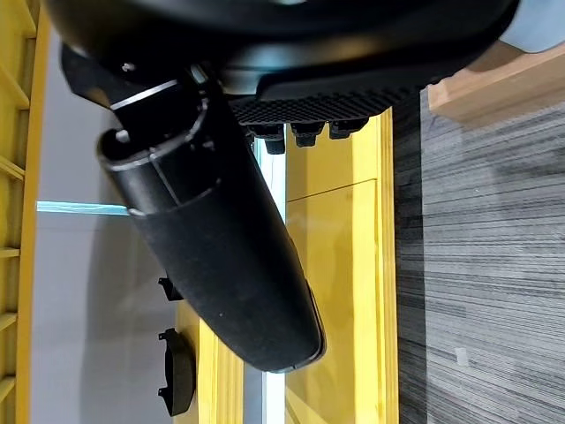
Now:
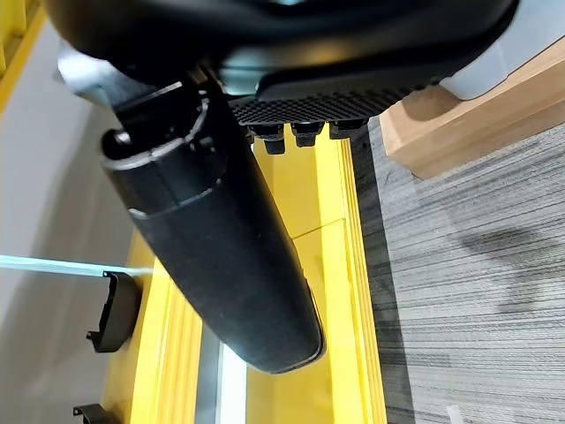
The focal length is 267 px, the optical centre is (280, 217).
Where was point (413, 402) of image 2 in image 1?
[426, 339]
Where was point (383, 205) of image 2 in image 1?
[424, 154]
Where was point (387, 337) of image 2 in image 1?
[409, 284]
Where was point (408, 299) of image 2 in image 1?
[435, 254]
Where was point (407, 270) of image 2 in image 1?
[438, 226]
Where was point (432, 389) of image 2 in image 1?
[444, 332]
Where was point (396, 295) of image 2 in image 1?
[424, 248]
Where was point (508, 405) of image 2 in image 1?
[510, 356]
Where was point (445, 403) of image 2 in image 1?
[454, 345]
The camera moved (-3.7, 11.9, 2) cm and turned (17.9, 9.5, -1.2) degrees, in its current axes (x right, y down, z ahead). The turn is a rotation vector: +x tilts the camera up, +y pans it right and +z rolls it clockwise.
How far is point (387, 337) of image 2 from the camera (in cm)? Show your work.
Same point in image 1: (409, 284)
Lens distortion: small
Corrected for the turn = (409, 284) rotated by (-17.9, -9.5, 1.2) degrees = (369, 378)
Shift in y = 378 - 337 = 41 px
Pixels from centre = 378 - 217 = 161 px
Depth = (focal length · move down - pixels from centre · move ahead) / shift = (267 · 11.9 - 161 · 2) / 41 = (3177.3 - 322) / 41 = 2855.3 / 41 = 69.6 cm
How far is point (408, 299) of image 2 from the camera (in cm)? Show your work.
Same point in image 1: (435, 254)
Lens distortion: small
Corrected for the turn = (435, 254) rotated by (-17.9, -9.5, 1.2) degrees = (390, 342)
Shift in y = 342 - 299 = 43 px
Pixels from centre = 342 - 217 = 125 px
Depth = (focal length · move down - pixels from centre · move ahead) / shift = (267 · 11.9 - 125 · 2) / 43 = (3177.3 - 250) / 43 = 2927.3 / 43 = 68.1 cm
